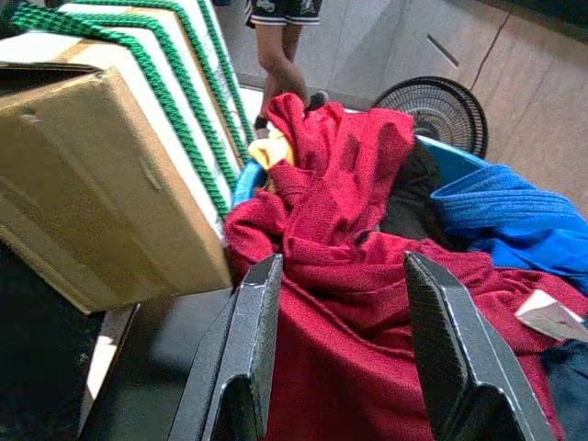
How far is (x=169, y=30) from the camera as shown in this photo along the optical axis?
0.240 meters

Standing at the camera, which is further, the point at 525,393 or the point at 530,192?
the point at 530,192

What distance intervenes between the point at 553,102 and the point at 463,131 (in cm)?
21.8

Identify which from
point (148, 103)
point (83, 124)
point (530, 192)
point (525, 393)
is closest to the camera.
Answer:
point (525, 393)

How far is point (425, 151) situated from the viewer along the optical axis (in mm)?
420

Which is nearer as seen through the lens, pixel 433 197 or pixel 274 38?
pixel 433 197

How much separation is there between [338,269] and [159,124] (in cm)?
12.9

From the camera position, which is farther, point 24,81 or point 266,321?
point 24,81

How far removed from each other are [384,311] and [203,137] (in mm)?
170

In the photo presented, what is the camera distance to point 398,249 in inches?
10.00

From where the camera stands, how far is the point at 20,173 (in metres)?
0.188

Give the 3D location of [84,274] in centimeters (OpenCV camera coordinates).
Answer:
(-14.0, 3.6, 24.3)

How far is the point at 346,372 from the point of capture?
197 mm

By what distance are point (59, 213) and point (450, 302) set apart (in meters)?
0.210

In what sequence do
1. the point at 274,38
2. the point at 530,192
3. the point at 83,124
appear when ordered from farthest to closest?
the point at 274,38 > the point at 530,192 > the point at 83,124

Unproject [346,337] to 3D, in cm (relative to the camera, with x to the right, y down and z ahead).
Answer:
(2.6, 6.5, 20.6)

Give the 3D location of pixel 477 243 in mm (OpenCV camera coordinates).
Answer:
(180, 24, 379)

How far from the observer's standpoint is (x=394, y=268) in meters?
0.214

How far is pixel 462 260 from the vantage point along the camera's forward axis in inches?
9.69

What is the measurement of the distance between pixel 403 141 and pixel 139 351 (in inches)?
16.37

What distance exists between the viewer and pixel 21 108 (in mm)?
169

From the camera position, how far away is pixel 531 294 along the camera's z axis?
22.3 centimetres

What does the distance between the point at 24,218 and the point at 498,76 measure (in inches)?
40.71
